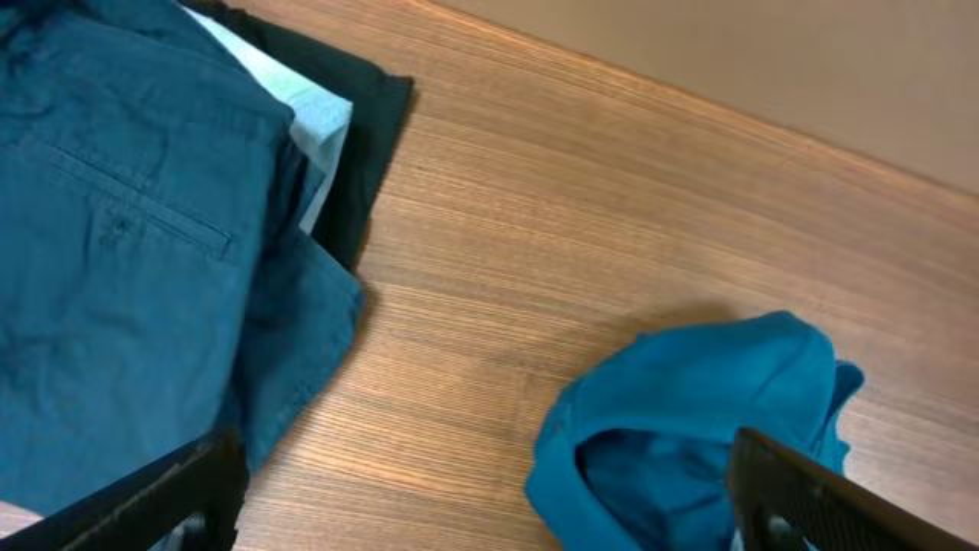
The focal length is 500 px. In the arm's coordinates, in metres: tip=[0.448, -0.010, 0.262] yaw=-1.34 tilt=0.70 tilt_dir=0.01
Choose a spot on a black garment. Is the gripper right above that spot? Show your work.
Black garment: pixel (344, 74)
Going straight down, the gripper lands at: (420, 404)
Error right in the image ~ -0.068 m
Error up in the image ~ 0.248 m
Image right, in the arm's axes = (cos(yaw), sin(yaw)) = (cos(-1.34), sin(-1.34)) = (0.229, -0.973)
Image up, in the arm's axes = (-sin(yaw), cos(yaw)) = (0.973, 0.229)
Move = error right * image right + error up * image up = -0.068 * (0.229, -0.973) + 0.248 * (0.973, 0.229) = (0.226, 0.123) m
Goal = tip + move = (0.448, -0.010) + (0.226, 0.123) = (0.674, 0.113) m
Length of the move = sqrt(0.226**2 + 0.123**2) = 0.257 m
Lined up (within 0.02 m)? 0.257 >= 0.02, so no
